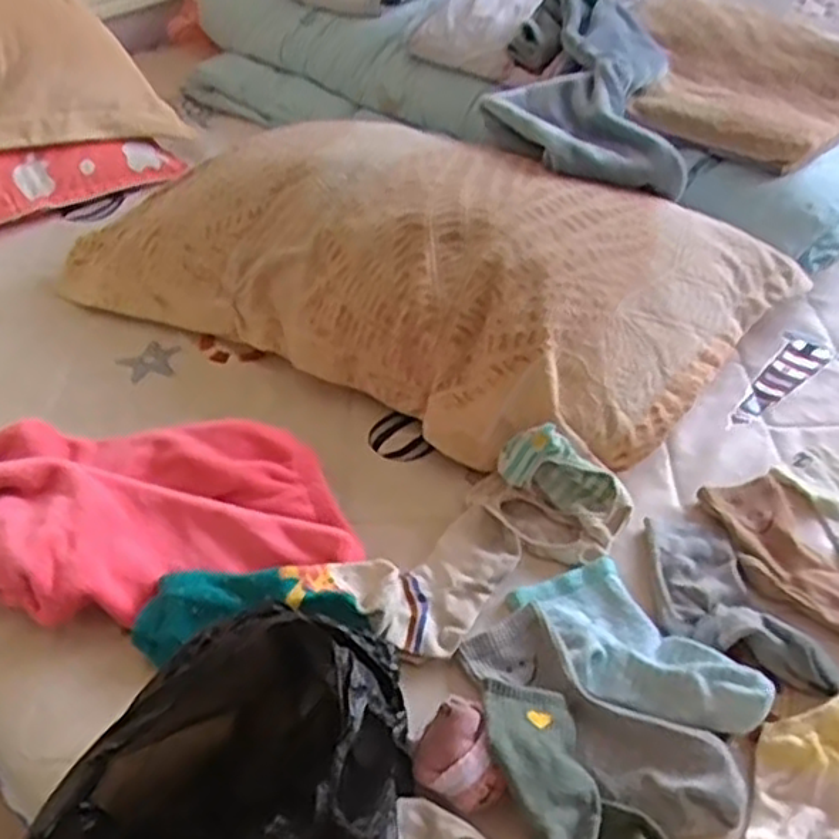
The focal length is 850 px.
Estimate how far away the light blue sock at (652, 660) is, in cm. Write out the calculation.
Endpoints: (540, 581), (743, 735)
Actual size ≈ 19.0 cm
Apparent size = √((743 − 540)² + (735 − 581)²) = 255 px
Distance = focal length × actual size ÷ apparent size = 850 × 19.0 ÷ 255 = 63.3 cm
